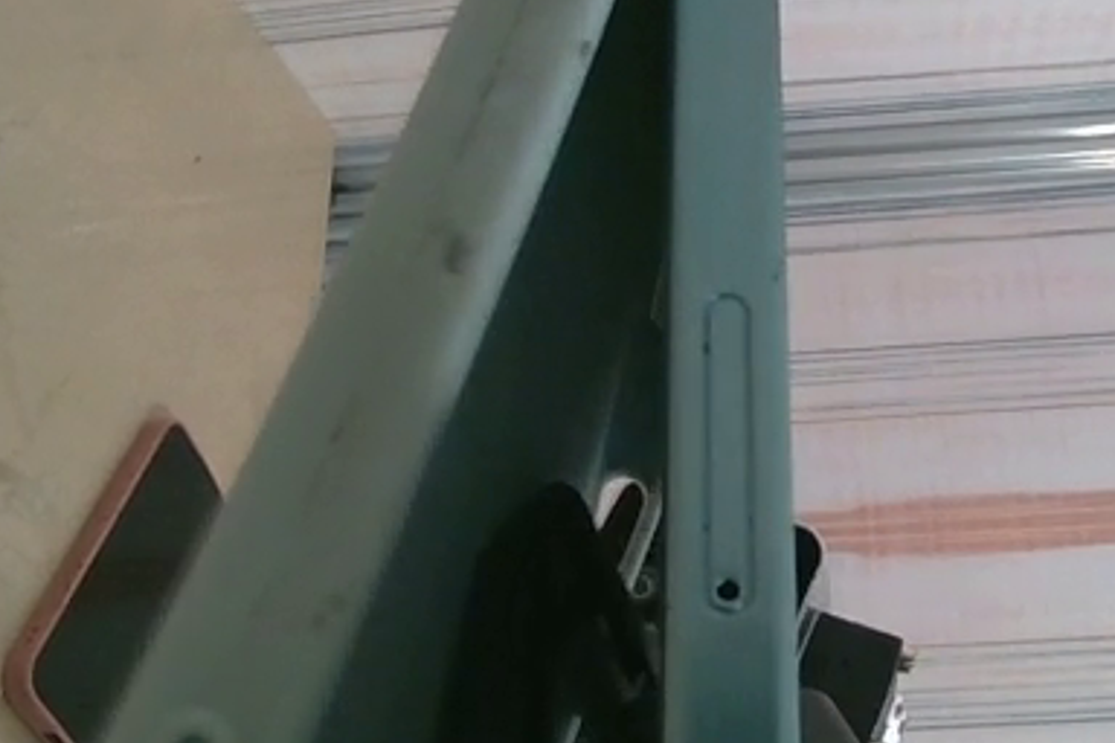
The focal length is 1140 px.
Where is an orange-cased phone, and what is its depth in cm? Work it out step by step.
Position in the image: (105, 593)
Edge pixels: (35, 736), (184, 434)
Span in the image = √((184 − 35)² + (736 − 434)²) = 337 px
True span ≈ 14.7 cm
Distance from the camera = focal length × true span ÷ span in the image = 1140 × 14.7 ÷ 337 = 49.7 cm
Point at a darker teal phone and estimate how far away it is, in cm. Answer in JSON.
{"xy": [727, 396], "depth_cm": 7.6}
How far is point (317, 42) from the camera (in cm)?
66.6
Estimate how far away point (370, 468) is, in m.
0.064
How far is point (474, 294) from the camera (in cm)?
6.8
